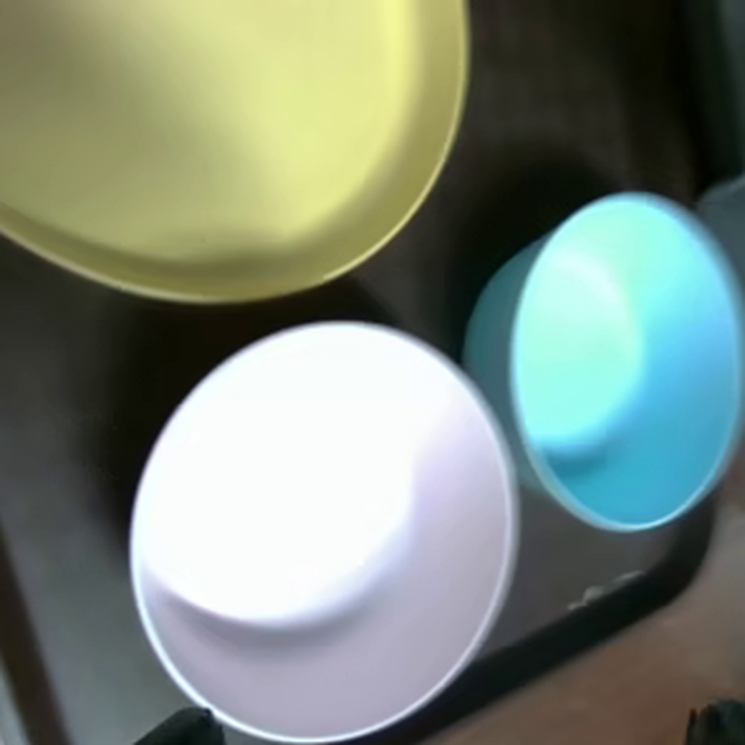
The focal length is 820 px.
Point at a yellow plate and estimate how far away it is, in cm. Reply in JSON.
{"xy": [195, 142], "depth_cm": 24.7}
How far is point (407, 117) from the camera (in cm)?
28.1
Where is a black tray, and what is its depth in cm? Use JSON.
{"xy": [44, 367], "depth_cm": 23.0}
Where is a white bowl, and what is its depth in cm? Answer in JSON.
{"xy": [324, 526], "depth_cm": 27.8}
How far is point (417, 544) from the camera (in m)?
0.282
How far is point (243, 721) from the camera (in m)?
0.225
